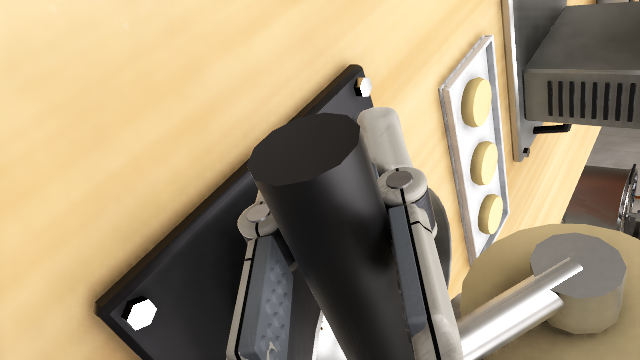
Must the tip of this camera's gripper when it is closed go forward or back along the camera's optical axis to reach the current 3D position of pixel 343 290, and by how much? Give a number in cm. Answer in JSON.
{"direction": "back", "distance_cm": 3.0}

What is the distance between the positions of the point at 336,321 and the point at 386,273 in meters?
0.02

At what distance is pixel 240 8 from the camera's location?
0.22 meters

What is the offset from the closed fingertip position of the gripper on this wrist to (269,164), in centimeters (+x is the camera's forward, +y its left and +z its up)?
(-4.1, 1.4, 0.0)

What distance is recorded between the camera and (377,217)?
3.72 inches

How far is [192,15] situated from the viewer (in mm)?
199

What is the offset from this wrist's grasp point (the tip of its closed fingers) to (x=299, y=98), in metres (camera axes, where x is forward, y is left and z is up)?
(0.131, 0.016, 0.044)

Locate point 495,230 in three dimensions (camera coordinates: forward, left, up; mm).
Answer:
(526, -204, -59)

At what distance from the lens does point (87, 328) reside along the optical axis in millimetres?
187

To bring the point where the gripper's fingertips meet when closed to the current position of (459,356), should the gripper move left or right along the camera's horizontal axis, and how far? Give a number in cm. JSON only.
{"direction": "right", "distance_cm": 1.7}

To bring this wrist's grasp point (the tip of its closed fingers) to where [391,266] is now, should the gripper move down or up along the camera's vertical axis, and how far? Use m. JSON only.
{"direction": "down", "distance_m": 0.022}

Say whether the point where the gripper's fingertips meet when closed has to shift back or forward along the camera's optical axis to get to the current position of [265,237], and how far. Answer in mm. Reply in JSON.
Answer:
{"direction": "back", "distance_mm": 26}

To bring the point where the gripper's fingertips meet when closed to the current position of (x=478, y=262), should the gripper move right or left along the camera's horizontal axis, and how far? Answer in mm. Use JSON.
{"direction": "right", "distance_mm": 62}

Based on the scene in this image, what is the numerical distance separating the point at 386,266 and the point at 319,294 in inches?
0.67

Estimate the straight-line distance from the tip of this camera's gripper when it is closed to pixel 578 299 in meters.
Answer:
0.09

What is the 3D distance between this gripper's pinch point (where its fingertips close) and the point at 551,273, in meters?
0.08

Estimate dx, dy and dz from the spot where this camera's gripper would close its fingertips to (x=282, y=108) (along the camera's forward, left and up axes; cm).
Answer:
(12.2, 2.5, 3.7)

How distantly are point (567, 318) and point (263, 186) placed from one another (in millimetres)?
121

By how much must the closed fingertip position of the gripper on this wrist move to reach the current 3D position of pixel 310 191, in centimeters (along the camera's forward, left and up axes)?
(-4.7, 0.6, -0.5)

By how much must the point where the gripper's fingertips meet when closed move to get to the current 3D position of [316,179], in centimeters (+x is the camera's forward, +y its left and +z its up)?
(-4.8, 0.5, -0.3)
